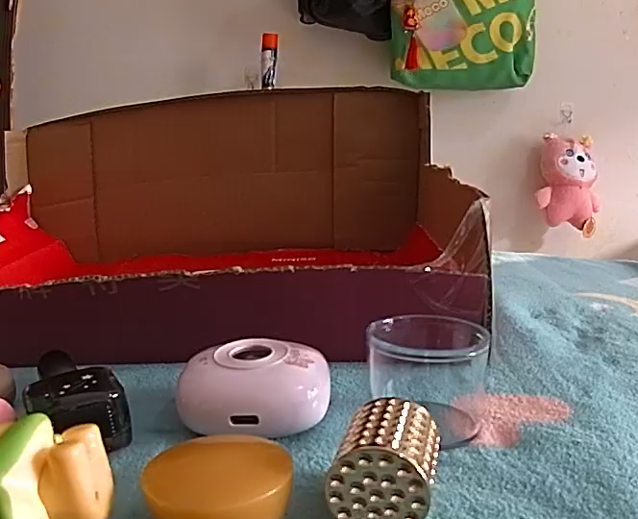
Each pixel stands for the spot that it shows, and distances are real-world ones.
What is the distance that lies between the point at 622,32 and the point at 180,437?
155.4 cm

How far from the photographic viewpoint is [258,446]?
0.466 ft

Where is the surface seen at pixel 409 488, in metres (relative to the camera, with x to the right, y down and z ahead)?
(0.020, 0.051, 0.123)

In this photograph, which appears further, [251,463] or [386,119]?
[386,119]

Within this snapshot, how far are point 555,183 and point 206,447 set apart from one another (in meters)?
1.347

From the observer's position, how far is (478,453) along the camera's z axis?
0.546 feet

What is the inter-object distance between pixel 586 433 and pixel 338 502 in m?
0.095

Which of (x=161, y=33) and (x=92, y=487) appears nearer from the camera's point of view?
(x=92, y=487)

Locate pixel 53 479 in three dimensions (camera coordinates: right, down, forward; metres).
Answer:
(-0.059, 0.043, 0.112)

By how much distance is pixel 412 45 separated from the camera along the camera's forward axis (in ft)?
3.983

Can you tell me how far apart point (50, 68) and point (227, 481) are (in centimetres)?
156.3

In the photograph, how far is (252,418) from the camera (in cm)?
17.4

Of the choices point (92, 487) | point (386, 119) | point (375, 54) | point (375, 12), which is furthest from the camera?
point (375, 54)

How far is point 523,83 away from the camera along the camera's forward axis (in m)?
1.256

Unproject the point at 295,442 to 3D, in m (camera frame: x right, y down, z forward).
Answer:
(-0.008, 0.056, 0.176)

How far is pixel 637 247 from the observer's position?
1.413m

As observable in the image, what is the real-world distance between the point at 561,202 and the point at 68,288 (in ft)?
4.244

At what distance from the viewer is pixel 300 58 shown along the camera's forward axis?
4.514ft

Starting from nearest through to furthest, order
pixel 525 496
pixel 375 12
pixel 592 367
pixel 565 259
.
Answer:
1. pixel 525 496
2. pixel 592 367
3. pixel 565 259
4. pixel 375 12

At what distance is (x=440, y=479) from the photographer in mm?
153

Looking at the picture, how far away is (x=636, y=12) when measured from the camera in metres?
1.310

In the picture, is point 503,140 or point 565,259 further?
point 503,140

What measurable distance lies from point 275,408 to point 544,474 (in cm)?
8.3
